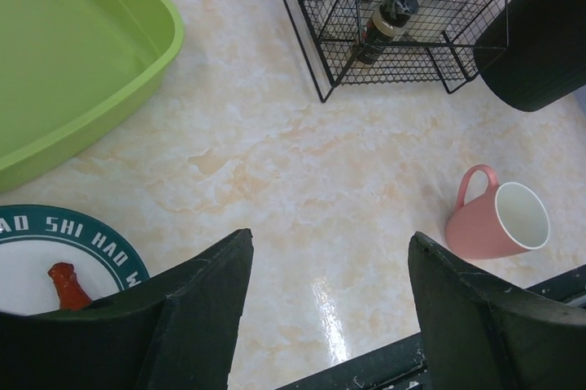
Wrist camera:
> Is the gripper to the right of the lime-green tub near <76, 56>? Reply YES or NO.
YES
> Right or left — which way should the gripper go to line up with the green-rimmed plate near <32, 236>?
Left
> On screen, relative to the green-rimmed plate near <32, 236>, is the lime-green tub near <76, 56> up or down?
Up
